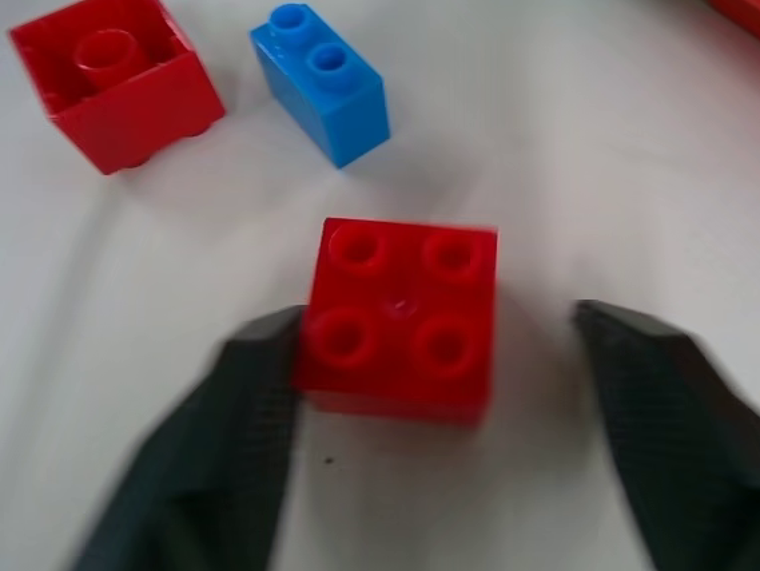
| the red block at pixel column 120, row 78 est. width | 0.03 m |
